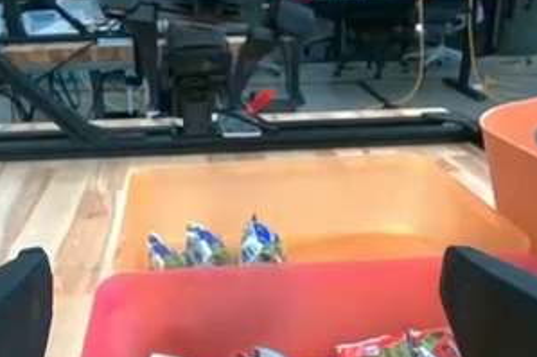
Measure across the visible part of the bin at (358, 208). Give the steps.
True span ≈ 27.5 cm
Edge pixels: (124, 218), (481, 202)
Span in the image = √((481 - 124)² + (218 - 202)²) = 357 px
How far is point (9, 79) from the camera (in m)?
0.727
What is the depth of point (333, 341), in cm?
34.2
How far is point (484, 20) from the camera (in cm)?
400.9
